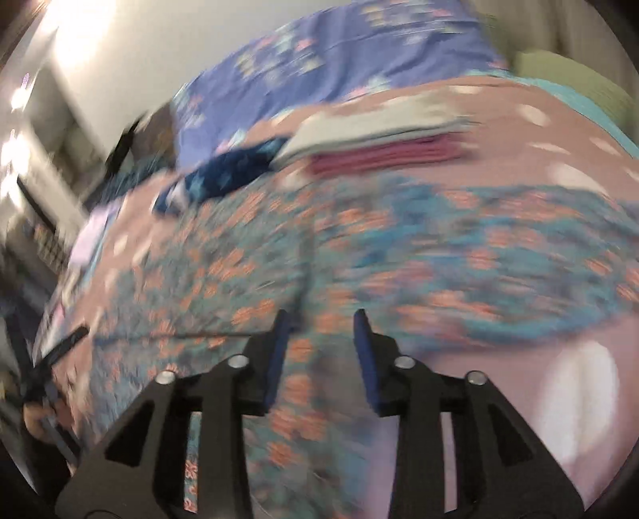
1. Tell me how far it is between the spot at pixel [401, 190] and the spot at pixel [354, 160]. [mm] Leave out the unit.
88
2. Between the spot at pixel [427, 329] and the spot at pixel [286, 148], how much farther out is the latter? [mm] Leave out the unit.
175
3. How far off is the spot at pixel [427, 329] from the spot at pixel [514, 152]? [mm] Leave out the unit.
240
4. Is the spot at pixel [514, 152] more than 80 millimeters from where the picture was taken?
yes
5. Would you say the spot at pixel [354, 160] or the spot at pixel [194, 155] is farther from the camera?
spot at pixel [194, 155]
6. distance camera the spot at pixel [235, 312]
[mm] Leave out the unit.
205
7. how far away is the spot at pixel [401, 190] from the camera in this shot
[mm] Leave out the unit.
190
